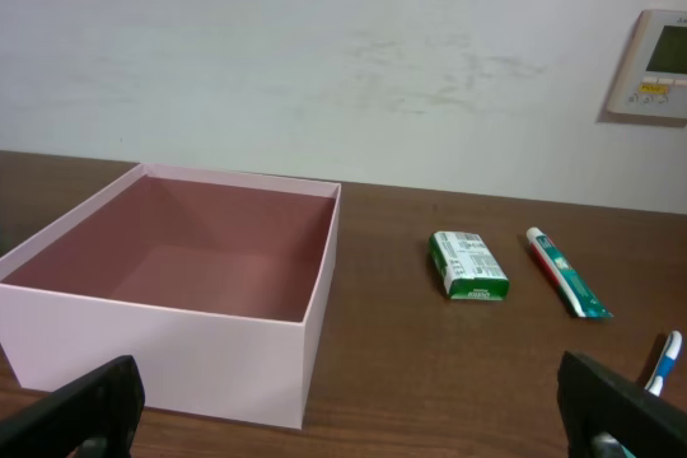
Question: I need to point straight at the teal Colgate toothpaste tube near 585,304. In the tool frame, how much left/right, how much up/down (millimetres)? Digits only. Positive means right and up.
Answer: (232, -156)

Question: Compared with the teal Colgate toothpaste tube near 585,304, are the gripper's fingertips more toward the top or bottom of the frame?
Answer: bottom

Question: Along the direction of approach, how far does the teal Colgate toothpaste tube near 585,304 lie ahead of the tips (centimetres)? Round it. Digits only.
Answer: 25

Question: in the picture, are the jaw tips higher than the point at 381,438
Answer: yes

